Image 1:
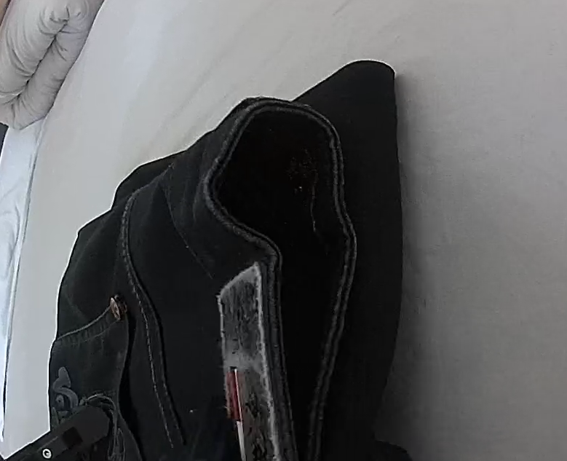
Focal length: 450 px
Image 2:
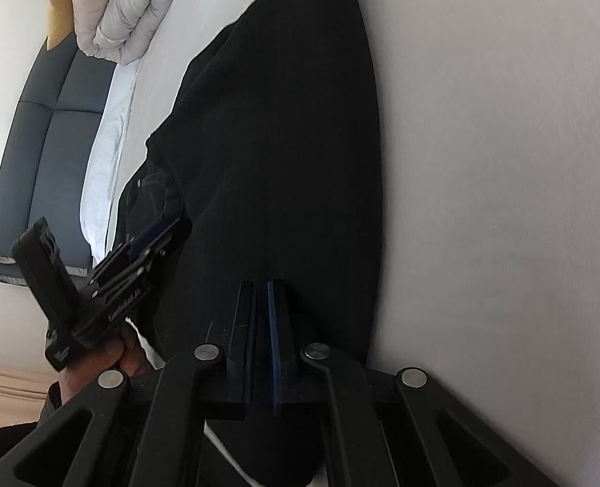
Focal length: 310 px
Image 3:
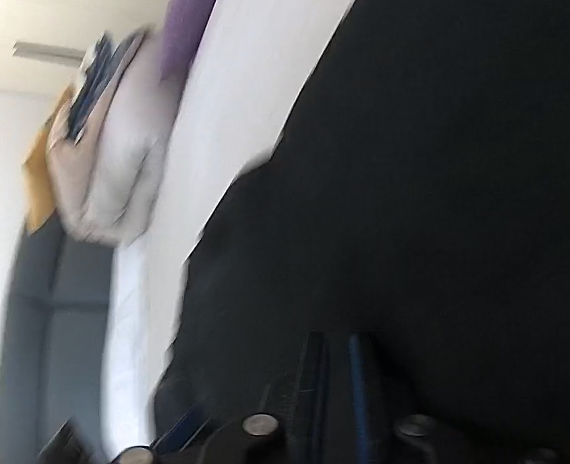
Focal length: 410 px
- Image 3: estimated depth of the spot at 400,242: 123 mm
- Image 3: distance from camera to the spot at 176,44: 897 mm
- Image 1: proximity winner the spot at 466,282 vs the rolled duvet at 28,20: the spot at 466,282
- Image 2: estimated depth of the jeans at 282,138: 137 mm
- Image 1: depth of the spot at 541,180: 97 mm
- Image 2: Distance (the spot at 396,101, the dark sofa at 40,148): 1746 mm
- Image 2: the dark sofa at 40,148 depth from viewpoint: 1130 mm
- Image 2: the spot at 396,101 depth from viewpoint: 111 mm
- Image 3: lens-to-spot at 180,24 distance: 853 mm
